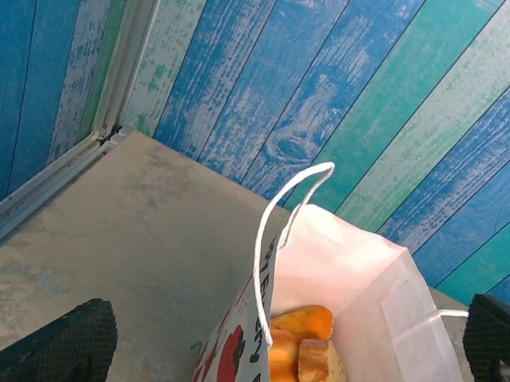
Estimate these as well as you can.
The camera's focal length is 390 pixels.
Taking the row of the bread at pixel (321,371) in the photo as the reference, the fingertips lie above it.
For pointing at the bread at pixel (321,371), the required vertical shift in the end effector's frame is down.
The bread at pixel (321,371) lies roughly 23.9 centimetres from the fingertips.
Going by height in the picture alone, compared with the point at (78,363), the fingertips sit higher.
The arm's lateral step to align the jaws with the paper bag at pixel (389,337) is 8.7 centimetres to the right.
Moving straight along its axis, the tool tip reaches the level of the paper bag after 16.6 centimetres.
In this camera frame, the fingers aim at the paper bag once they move down.
